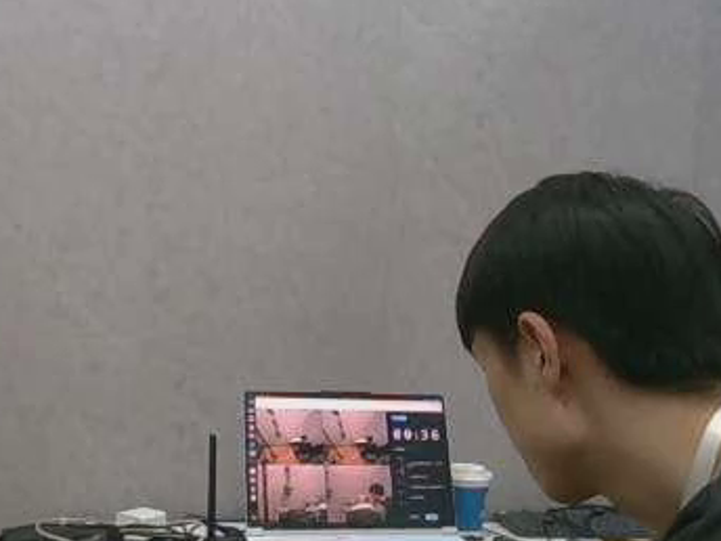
Looking at this photo, what's the depth of the point at <367, 76>? Measure in m.
Answer:
1.62 m
How far is the laptop at <346, 495> located from the point at <587, 537>? Measure in m.
Answer:
0.46 m
From the camera, how far is the laptop at <346, 495>? Measure in m.
Answer:
1.32 m
